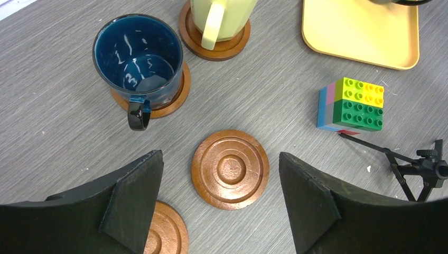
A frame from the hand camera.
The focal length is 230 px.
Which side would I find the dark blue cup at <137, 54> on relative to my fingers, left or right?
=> left
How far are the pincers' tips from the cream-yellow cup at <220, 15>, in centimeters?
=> approximately 16.3 cm
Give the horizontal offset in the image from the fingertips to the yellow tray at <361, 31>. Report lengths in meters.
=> 0.246 m to the right
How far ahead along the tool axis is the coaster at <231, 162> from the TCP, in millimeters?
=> approximately 85 mm
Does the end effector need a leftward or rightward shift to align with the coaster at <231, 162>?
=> right
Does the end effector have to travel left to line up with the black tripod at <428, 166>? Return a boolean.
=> false
